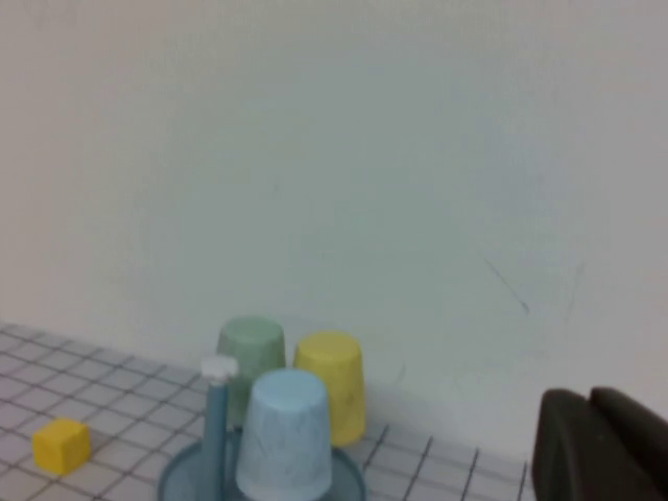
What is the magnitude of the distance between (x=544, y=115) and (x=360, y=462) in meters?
0.337

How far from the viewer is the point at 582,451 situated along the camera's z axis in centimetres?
9.0

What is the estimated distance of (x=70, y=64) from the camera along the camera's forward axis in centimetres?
68.5

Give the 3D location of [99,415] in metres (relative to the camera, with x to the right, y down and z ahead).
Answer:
(-0.224, 0.158, 0.632)

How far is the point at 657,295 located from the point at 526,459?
0.192 metres

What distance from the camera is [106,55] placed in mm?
662

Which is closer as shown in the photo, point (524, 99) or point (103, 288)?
point (524, 99)

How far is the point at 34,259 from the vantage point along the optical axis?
784mm

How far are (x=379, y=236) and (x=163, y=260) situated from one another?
26.5cm

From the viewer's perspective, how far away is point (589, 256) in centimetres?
51.6

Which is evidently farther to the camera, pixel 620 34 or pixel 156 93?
pixel 156 93

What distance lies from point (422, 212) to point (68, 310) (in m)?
0.474

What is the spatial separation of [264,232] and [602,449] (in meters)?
0.562

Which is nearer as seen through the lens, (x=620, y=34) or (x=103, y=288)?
(x=620, y=34)

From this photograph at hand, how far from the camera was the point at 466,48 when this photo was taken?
0.512 meters

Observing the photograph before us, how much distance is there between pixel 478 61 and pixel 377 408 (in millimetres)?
339

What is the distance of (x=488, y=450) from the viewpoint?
0.595 metres

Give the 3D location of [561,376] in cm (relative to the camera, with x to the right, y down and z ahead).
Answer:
(20.4, 10.3, 54.9)

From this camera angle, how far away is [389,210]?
573 mm

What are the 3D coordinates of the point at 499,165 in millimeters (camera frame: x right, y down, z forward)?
(144, -77, 524)

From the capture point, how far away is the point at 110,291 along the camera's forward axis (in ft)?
2.472
